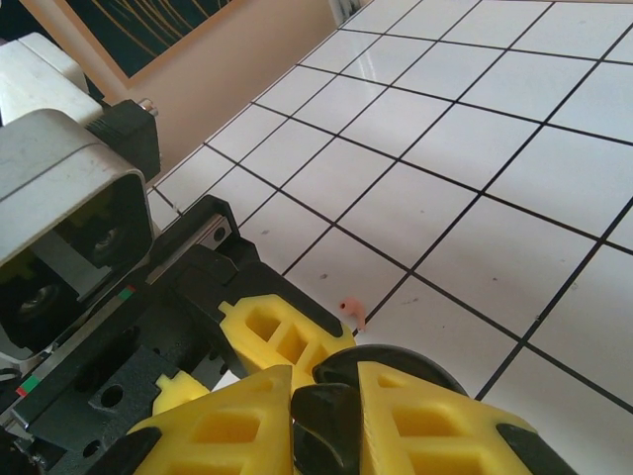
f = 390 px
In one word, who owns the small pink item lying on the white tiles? Unknown
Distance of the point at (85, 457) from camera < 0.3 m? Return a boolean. True
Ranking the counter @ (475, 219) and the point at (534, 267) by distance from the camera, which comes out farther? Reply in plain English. It's the counter @ (475, 219).
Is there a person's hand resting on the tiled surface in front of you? No, there isn't one.
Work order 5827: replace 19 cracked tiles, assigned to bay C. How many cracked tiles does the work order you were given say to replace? The work order says to replace 19 cracked tiles.
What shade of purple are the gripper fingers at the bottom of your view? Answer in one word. Yellow
